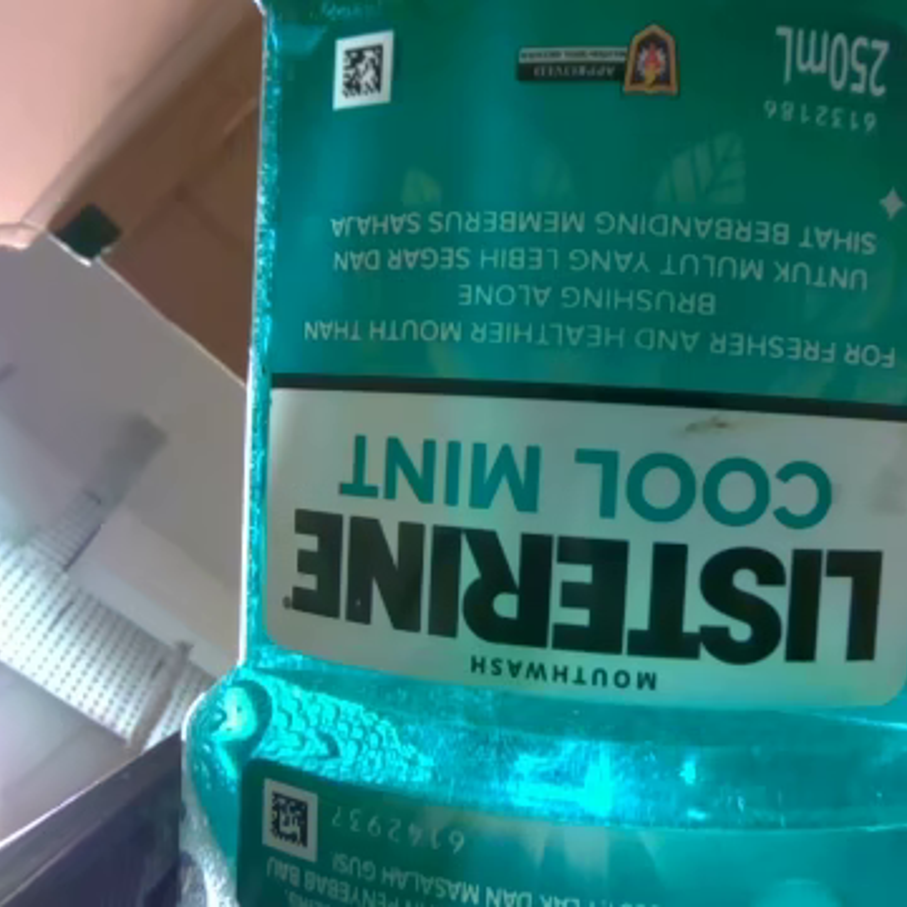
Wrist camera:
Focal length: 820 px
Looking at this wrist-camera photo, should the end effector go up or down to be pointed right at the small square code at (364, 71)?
up

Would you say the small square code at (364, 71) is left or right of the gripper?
left

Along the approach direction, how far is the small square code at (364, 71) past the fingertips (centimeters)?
1

